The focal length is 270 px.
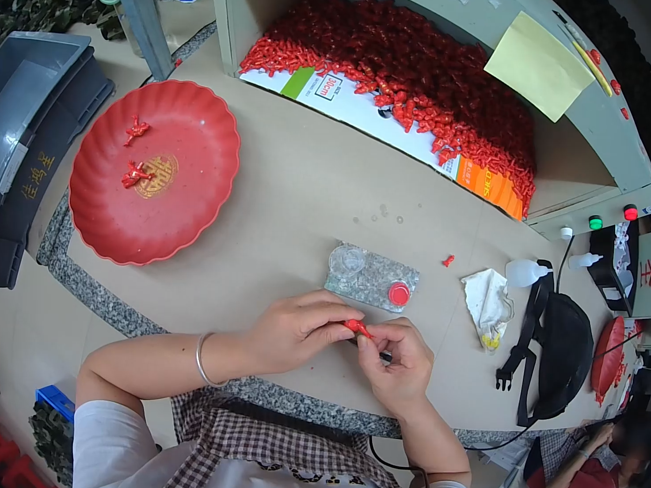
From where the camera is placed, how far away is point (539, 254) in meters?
0.432

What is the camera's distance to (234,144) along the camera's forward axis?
0.292m

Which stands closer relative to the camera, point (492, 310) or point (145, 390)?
point (145, 390)

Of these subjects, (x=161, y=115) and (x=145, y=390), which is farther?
(x=161, y=115)

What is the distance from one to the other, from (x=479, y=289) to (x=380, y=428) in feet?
0.846

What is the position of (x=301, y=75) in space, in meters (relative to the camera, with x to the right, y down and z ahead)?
(-0.036, -0.257, 0.358)

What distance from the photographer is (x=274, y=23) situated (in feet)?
1.148

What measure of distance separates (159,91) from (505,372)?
0.705 meters

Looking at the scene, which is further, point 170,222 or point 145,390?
point 170,222

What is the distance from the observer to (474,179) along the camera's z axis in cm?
39.6

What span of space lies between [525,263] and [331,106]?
401 millimetres

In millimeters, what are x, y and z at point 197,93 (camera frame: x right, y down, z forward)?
(-174, -202, 300)

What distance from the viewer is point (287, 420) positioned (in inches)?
13.04

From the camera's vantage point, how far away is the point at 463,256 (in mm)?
383

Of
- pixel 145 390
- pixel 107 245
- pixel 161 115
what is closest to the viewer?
pixel 145 390

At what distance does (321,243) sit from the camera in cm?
34.1

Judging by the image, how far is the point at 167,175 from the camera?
1.028 feet

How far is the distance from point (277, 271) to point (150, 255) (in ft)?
0.529

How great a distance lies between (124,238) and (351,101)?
1.240 feet

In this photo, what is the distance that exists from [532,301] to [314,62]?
0.583m

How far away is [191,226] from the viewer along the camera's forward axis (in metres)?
0.310

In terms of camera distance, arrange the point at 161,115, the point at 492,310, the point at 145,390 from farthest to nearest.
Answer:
the point at 492,310
the point at 161,115
the point at 145,390

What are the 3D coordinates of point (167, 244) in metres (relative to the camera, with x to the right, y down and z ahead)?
(-0.196, 0.003, 0.298)
